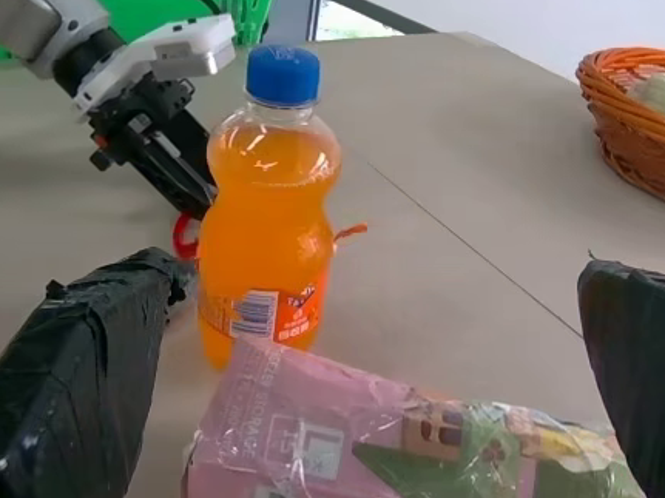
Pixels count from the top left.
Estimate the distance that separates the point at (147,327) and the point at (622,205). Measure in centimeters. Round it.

approximately 49 centimeters

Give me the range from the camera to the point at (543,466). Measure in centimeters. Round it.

approximately 21 centimeters

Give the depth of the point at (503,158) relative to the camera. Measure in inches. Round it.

approximately 21 inches

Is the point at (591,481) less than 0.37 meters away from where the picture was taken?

yes

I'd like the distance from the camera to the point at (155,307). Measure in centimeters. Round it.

approximately 9 centimeters

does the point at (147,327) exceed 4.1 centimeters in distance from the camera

yes

